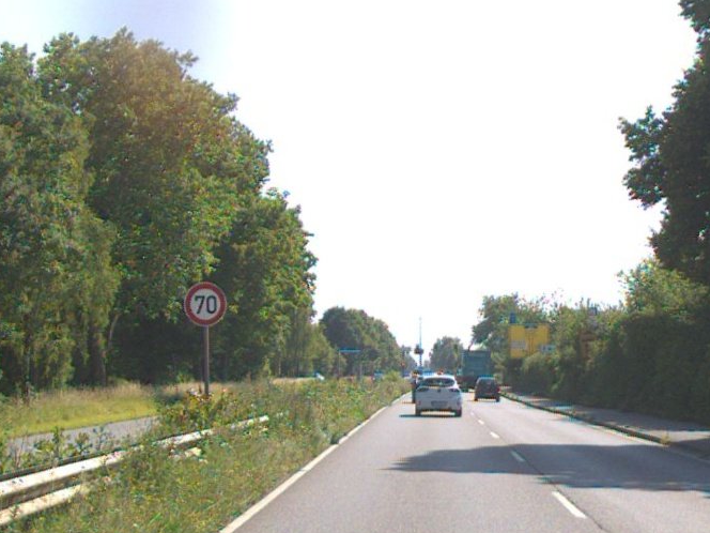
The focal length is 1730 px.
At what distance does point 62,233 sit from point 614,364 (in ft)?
95.5

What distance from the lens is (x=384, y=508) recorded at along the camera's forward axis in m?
19.9

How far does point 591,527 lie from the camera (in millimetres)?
17546

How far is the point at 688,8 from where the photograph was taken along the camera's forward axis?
128 feet

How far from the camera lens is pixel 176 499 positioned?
50.2 ft

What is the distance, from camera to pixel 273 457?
2444 centimetres

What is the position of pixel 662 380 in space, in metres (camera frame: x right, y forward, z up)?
(11.06, 61.38, -3.89)

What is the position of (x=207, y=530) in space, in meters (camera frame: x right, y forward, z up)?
(-1.24, 14.70, -2.13)

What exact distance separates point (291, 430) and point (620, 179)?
44.5 ft

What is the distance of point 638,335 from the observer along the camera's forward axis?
67.5 m

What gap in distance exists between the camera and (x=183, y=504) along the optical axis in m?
14.6

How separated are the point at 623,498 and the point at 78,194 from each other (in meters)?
50.8

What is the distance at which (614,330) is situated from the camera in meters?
77.2

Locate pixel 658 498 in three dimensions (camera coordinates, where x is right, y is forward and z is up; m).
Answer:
(3.94, 22.13, -2.86)

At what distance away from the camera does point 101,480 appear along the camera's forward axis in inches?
606
